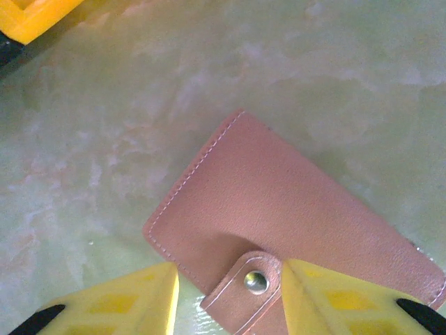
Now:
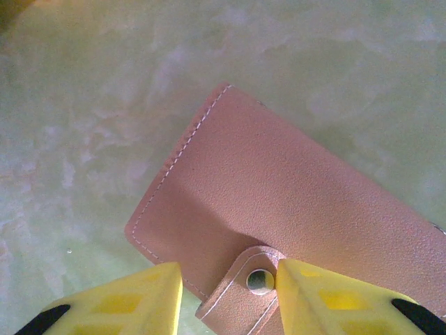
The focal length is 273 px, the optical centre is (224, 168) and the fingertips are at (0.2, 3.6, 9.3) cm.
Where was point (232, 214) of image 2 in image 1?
[237, 222]
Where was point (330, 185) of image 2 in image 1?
[323, 202]
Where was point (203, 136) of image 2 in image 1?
[218, 153]
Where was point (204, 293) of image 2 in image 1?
[208, 288]
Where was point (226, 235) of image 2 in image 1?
[230, 239]
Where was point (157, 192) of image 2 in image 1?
[174, 198]
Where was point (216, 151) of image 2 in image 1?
[228, 167]
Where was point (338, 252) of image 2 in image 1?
[328, 259]
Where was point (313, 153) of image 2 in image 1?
[311, 175]
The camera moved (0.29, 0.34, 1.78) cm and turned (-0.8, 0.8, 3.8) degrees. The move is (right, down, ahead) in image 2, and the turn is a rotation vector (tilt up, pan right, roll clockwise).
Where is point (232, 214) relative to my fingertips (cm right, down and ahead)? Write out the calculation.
Same point in image 1: (237, 222)
Lens distortion: small
Corrected for the turn = (237, 222) rotated by (0.8, -0.8, -3.8) degrees = (237, 217)
Parallax in x = 237 - 232 = 5 px, too small to triangulate
Estimated depth: about 9.6 cm
Right of the camera = (x - centre x) * depth / focal length = (232 - 224) * 9.6 / 273 = 0.3 cm
Down from the camera = (y - centre y) * depth / focal length = (214 - 168) * 9.6 / 273 = 1.6 cm
From the fingertips = (right, down, depth) - fingertips = (0.3, 1.6, 9.6) - (0.2, 3.6, 9.3) = (0.1, -2.0, 0.3) cm
Between the fingers? maybe
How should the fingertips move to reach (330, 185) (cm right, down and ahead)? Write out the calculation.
Same point in image 1: (323, 202)
Lens distortion: small
Corrected for the turn = (323, 202) rotated by (0.8, -0.8, -3.8) degrees = (320, 192)
Parallax in x = 320 - 330 = -10 px
Pixels from centre = 320 - 224 = 96 px
Depth = (focal length * move right - pixels from centre * move ahead) / parallax = (273 * 0.29 - 96 * 1.78) / (-10) = (79.17 - 170.88) / (-10) = -91.71 / (-10) = 9.2 cm
Right of the camera = (x - centre x) * depth / focal length = (330 - 224) * 9.2 / 273 = 3.6 cm
Down from the camera = (y - centre y) * depth / focal length = (185 - 168) * 9.2 / 273 = 0.6 cm
From the fingertips = (right, down, depth) - fingertips = (3.6, 0.6, 9.2) - (0.2, 3.6, 9.3) = (3.4, -3.0, -0.1) cm
Between the fingers? no
